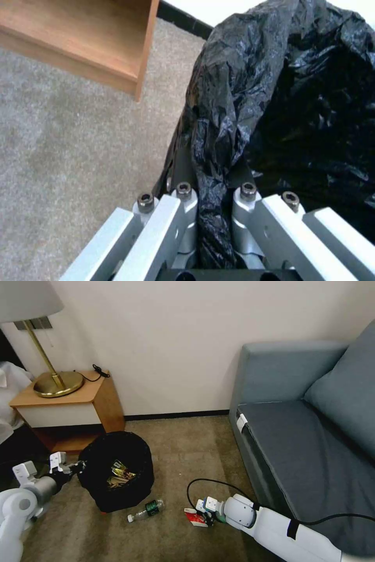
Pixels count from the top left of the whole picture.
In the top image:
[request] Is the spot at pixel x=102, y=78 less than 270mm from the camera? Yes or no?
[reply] no
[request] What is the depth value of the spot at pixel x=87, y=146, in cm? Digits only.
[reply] 43.4
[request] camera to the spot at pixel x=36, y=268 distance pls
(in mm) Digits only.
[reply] 327
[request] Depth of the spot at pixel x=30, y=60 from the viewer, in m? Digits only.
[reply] 0.456
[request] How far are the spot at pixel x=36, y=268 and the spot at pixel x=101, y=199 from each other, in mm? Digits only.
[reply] 133
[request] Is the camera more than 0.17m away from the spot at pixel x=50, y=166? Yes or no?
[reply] yes
